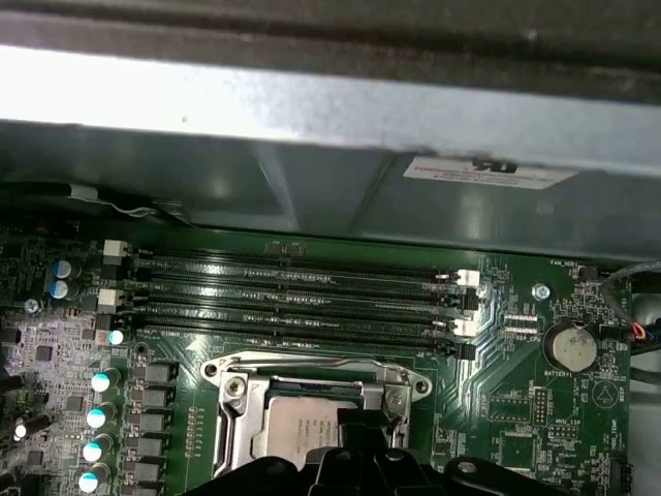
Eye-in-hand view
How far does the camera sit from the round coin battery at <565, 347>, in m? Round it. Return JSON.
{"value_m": 0.18}
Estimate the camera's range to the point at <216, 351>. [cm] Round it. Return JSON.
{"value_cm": 18}
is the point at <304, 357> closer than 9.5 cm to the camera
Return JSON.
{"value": false}
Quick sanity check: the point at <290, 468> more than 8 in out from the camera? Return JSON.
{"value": false}
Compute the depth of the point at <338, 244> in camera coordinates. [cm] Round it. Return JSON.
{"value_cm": 19}
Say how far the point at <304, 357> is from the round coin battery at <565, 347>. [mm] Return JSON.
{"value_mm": 116}
